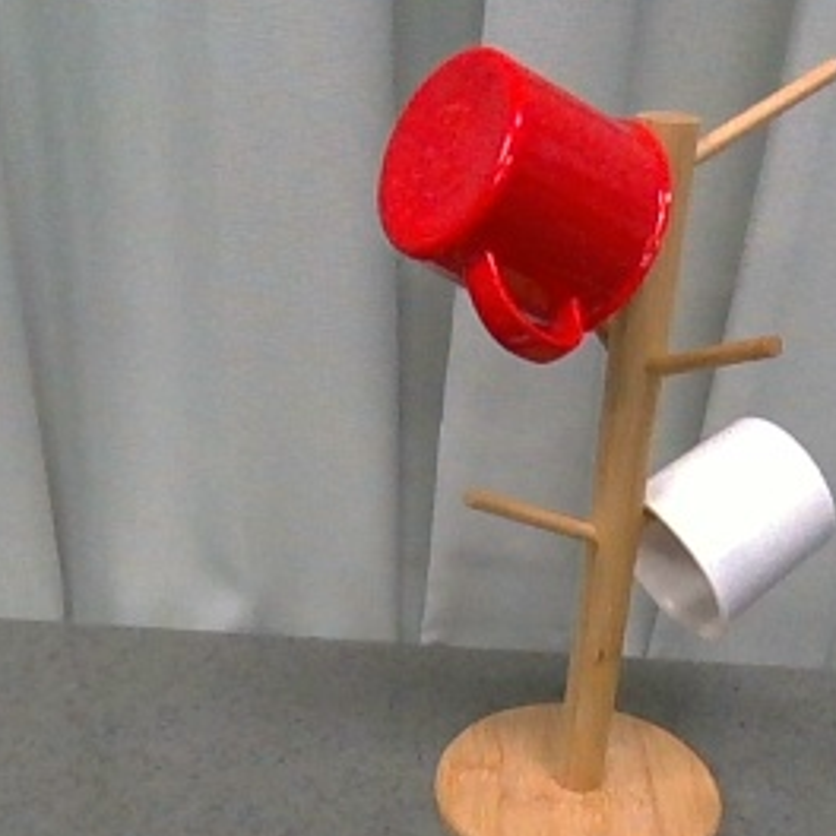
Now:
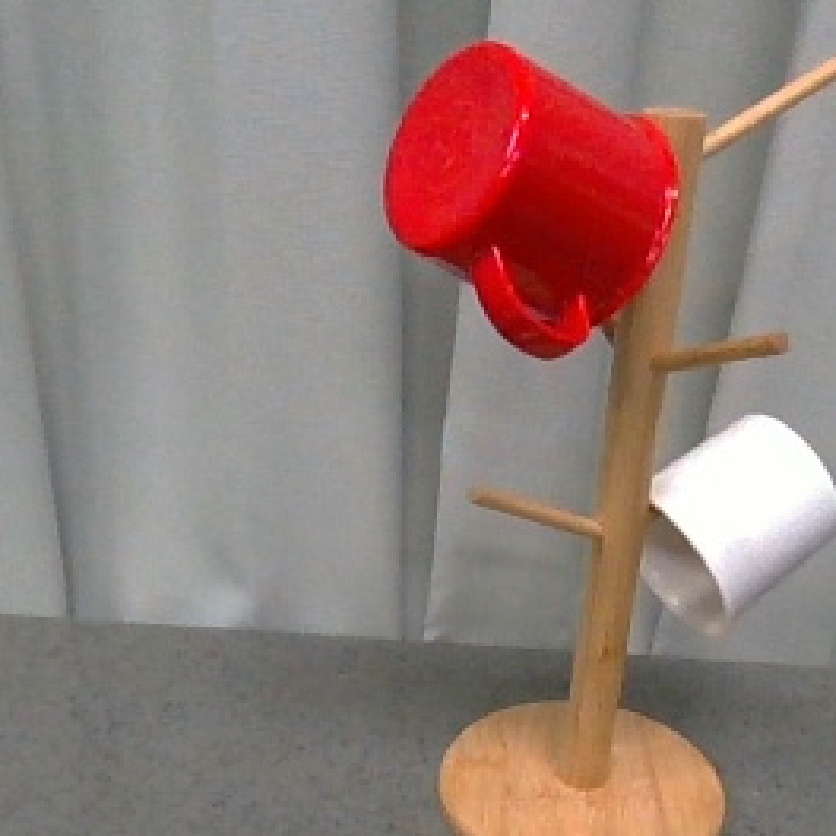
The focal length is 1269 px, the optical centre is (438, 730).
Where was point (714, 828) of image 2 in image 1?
[709, 830]
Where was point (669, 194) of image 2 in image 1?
[662, 199]
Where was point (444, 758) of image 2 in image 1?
[440, 761]
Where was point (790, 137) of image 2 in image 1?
[783, 141]
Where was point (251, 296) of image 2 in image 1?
[247, 300]
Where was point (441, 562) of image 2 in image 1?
[438, 565]
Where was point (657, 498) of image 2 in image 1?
[651, 501]
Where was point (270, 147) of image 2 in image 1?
[266, 152]
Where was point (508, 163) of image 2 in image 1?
[501, 168]
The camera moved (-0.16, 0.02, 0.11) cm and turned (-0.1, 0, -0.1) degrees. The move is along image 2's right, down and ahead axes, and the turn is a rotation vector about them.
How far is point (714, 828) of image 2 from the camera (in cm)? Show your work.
Match in image 1: (709, 830)
Lens distortion: small
Corrected for the turn = (709, 830) rotated by (0.1, 0, 0.1) degrees = (709, 828)
Parallax in x = 709 - 714 = -5 px, too small to triangulate
Estimated depth: about 55.7 cm
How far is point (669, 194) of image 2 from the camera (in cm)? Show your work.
Match in image 1: (662, 199)
Lens distortion: small
Corrected for the turn = (662, 199) rotated by (0.1, 0, 0.1) degrees = (663, 197)
Parallax in x = 663 - 669 = -6 px, too small to triangulate
Estimated depth: about 40.3 cm
